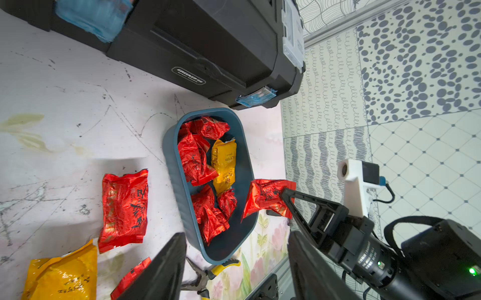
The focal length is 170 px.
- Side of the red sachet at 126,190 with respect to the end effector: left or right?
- Left.
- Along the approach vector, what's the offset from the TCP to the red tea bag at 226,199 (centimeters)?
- About 18.7cm.
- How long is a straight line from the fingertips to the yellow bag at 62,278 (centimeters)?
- About 19.8cm.
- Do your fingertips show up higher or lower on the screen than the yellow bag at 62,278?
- Higher.
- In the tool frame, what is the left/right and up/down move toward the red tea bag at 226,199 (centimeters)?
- Left 2.1cm, down 14.7cm.
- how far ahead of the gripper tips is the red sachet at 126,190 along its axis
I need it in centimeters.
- About 11.5cm.
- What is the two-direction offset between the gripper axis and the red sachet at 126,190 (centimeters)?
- Left 14.9cm, down 6.3cm.
